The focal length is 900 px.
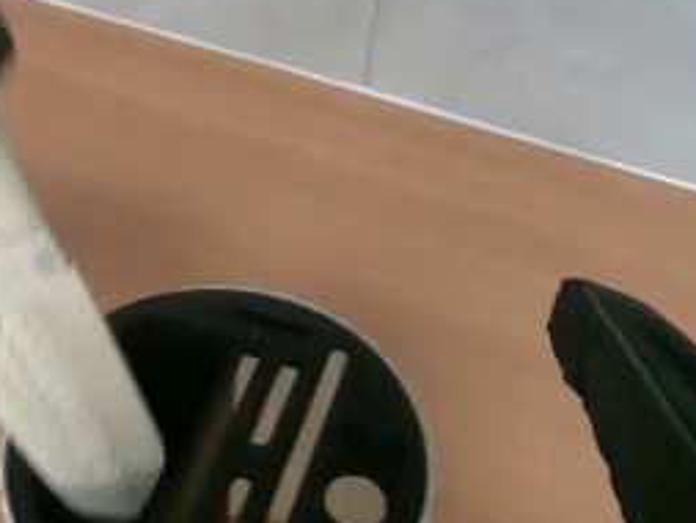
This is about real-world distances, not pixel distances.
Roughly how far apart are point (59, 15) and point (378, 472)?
2.247 feet

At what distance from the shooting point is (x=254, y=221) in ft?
2.17

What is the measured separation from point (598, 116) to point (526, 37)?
3.05 inches

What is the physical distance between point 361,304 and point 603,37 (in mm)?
243

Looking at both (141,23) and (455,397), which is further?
(141,23)

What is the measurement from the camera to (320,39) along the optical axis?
755mm

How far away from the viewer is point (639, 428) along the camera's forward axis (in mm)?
115

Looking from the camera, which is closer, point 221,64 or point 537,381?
point 537,381

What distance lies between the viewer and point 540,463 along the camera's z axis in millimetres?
525

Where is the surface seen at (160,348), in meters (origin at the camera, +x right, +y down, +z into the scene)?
(-0.068, 0.031, 0.321)

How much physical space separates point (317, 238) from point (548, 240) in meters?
0.16

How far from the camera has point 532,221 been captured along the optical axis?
2.236 ft

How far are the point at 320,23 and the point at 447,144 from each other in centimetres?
14.0

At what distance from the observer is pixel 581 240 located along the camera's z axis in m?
0.67

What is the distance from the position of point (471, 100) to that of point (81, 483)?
53.0cm

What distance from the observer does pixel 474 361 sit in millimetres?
577

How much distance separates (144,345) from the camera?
31.8 cm

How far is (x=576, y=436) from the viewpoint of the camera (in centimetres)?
54.1

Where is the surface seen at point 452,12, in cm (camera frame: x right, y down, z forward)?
(7.1, -18.0, 69.6)

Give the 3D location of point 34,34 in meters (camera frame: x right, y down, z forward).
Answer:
(-0.292, -0.214, 0.815)
